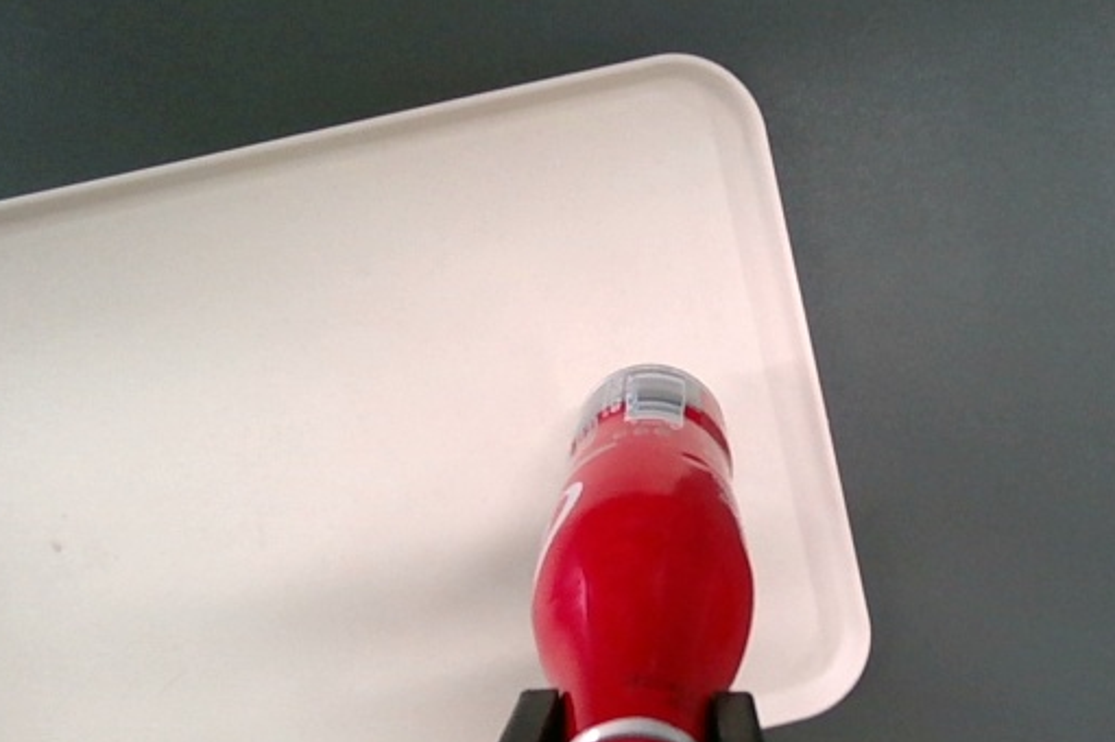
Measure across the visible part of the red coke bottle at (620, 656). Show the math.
Actual size ≈ 3.9 cm
Edges: (540, 656), (742, 656)
Apparent size = 742 - 540 = 202 px
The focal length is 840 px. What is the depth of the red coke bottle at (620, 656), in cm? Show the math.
Depth = focal length * actual size / apparent size = 840 * 3.9 / 202 = 16.2 cm
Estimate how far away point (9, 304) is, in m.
0.317
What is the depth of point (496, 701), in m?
0.342
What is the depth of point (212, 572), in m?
0.330
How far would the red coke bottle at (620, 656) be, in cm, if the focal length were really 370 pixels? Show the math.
Depth = focal length * actual size / apparent size = 370 * 3.9 / 202 = 7.1 cm
